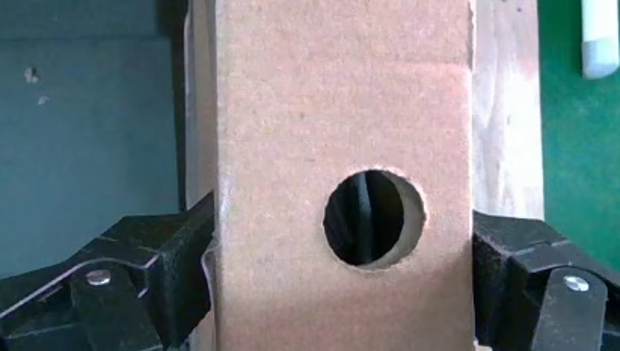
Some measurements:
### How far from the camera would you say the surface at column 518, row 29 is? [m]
1.035 m.

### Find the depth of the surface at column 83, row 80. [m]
0.428 m.

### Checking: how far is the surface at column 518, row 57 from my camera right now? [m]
1.041 m.

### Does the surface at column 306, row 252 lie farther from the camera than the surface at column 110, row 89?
No.

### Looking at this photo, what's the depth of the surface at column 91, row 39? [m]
0.425 m.

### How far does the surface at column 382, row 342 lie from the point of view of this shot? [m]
0.130 m.

